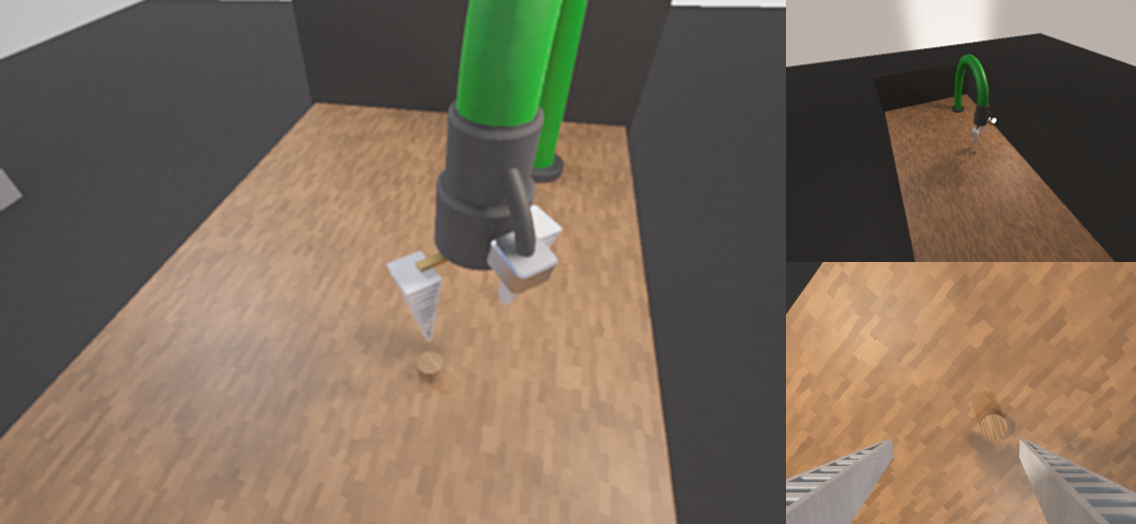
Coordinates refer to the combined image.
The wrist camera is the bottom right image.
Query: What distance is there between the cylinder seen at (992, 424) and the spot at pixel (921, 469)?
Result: ~11.1cm.
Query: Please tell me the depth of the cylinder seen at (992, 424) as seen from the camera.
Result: ~21.9cm.
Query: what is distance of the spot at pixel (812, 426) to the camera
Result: ~25.1cm.
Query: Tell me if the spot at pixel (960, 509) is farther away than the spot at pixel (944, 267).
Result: Yes.
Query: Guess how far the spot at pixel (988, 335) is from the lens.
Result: ~21.9cm.
